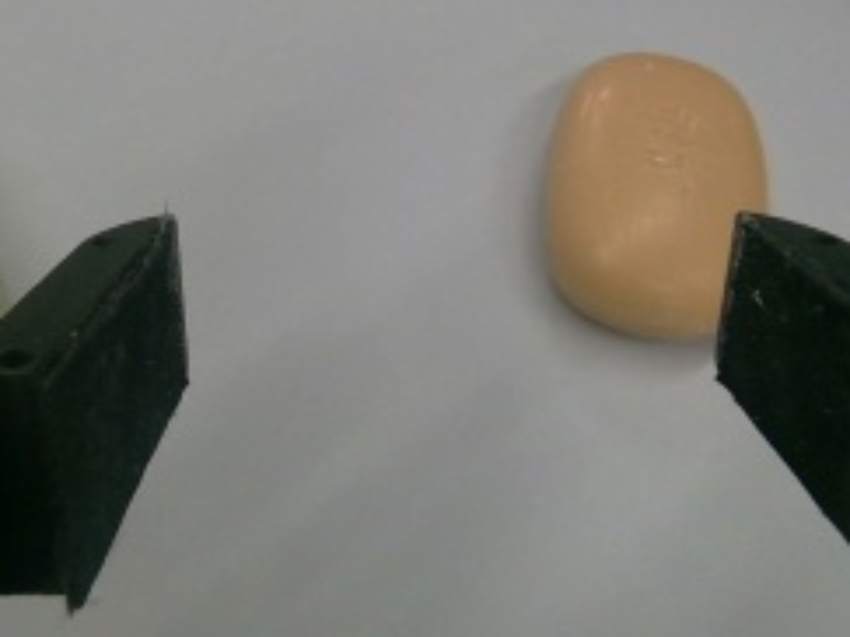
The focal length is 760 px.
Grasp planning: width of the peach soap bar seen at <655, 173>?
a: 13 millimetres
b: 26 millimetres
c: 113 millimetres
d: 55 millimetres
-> d
